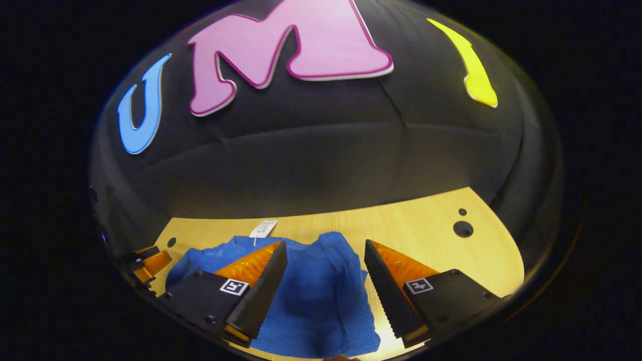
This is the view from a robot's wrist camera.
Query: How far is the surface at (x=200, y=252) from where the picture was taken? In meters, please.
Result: 0.300 m
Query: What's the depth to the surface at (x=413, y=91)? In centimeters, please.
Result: 19.7 cm
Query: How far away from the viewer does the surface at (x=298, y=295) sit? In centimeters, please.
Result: 20.2 cm
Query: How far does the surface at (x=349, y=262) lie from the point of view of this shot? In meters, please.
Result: 0.247 m
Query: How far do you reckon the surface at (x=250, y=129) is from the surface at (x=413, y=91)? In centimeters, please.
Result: 29.5 cm
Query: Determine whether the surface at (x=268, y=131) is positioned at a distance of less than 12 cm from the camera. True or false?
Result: false
